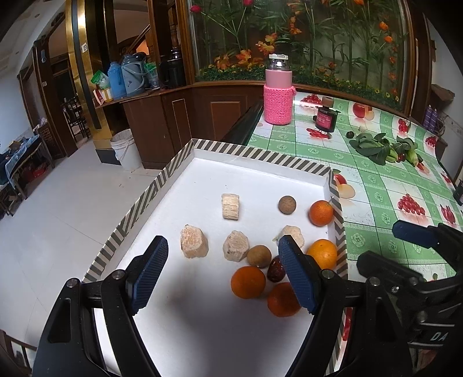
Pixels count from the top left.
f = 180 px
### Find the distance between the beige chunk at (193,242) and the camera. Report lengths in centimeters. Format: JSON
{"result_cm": 16.4}

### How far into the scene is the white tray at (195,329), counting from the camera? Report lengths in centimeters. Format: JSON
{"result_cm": 11.9}

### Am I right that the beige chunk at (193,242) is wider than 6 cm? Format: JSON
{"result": false}

